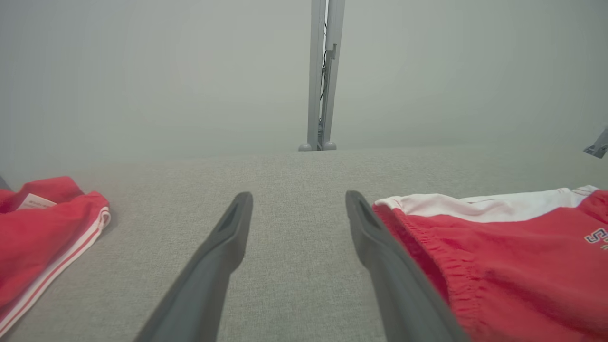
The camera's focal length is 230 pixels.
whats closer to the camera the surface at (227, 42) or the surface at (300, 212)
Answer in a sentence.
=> Out of the surface at (227, 42) and the surface at (300, 212), closest to the camera is the surface at (300, 212).
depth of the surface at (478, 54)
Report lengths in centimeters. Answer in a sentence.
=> From the lens, the surface at (478, 54) is about 59.9 cm away.
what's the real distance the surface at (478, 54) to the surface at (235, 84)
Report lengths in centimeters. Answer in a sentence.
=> The segment joining the surface at (478, 54) and the surface at (235, 84) has a length of 64.5 cm.
